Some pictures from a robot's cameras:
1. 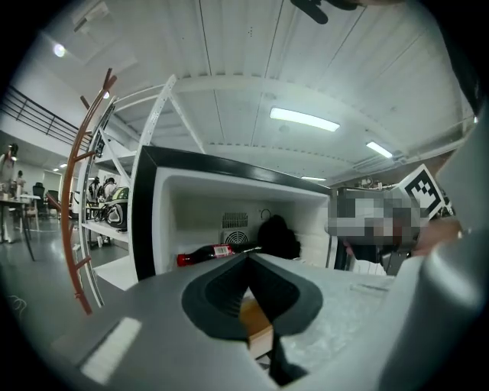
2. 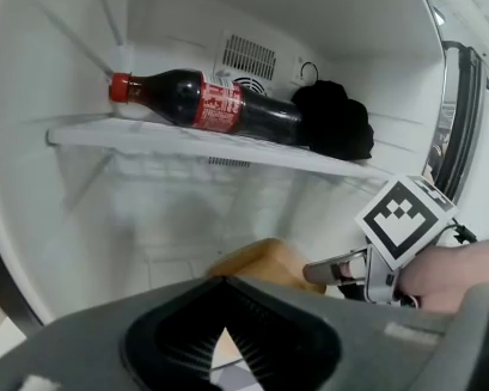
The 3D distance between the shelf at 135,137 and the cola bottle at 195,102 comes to 0.11 meters.
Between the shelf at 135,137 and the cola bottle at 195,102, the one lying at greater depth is the cola bottle.
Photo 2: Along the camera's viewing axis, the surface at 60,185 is 0.06 meters out.
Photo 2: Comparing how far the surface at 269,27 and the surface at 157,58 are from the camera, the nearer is the surface at 157,58.
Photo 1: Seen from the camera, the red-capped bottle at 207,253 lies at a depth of 0.24 meters.
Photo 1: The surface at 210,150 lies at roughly 3.06 meters from the camera.
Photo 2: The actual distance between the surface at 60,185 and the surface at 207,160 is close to 0.22 meters.
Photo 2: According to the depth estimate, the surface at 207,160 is 0.27 meters from the camera.
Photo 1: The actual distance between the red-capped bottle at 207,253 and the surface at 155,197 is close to 0.20 meters.
